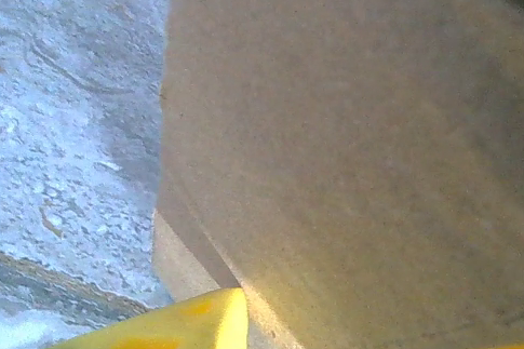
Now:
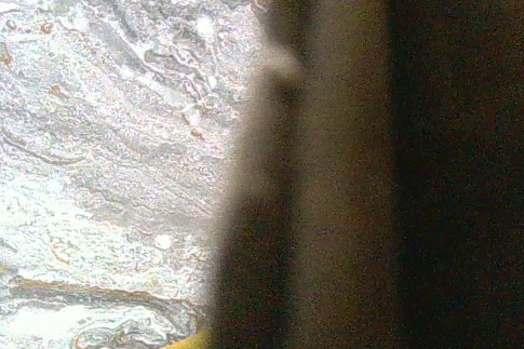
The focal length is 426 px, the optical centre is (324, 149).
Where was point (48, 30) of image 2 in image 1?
out of view
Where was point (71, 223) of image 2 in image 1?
[85, 173]
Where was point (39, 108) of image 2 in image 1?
[91, 25]
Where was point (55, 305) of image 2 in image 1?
[11, 302]
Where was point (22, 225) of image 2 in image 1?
[9, 160]
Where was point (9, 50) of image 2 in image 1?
out of view
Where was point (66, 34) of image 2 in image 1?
out of view
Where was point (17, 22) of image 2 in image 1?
out of view
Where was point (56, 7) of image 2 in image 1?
out of view
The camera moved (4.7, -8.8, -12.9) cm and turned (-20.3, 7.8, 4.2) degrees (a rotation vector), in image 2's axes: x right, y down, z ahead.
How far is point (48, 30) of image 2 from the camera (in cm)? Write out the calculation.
Match in image 1: out of view, so can't triangulate
Depth ≈ 29.7 cm
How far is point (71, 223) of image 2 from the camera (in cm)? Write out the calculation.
Match in image 1: (85, 173)
Lens distortion: small
Corrected for the turn = (85, 173) rotated by (20.3, -7.8, -4.2) degrees = (-13, 36)
Disparity in y = 36 - 223 = -187 px
Pixels from centre = 36 - 149 = -113 px
Depth = (focal length * move down - pixels from centre * move ahead) / disparity = (426 * (-8.8) - (-113) * (-12.9)) / (-187) = (-3748.8 - 1457.7) / (-187) = -5206.5 / (-187) = 27.8 cm
